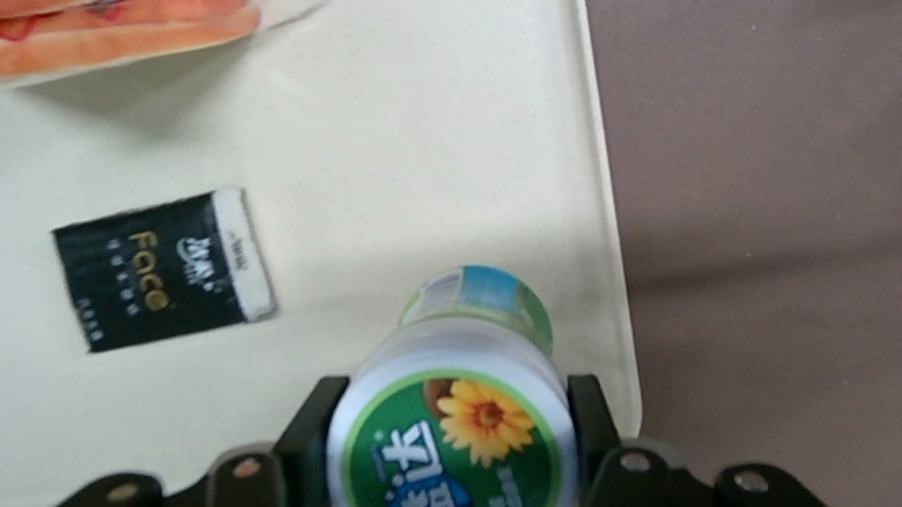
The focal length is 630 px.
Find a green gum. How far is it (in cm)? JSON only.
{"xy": [451, 457], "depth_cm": 12.9}
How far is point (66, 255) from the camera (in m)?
0.248
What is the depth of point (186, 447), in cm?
28.5
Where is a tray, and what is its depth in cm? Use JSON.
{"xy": [465, 118], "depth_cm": 25.4}
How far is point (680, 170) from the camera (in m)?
0.249
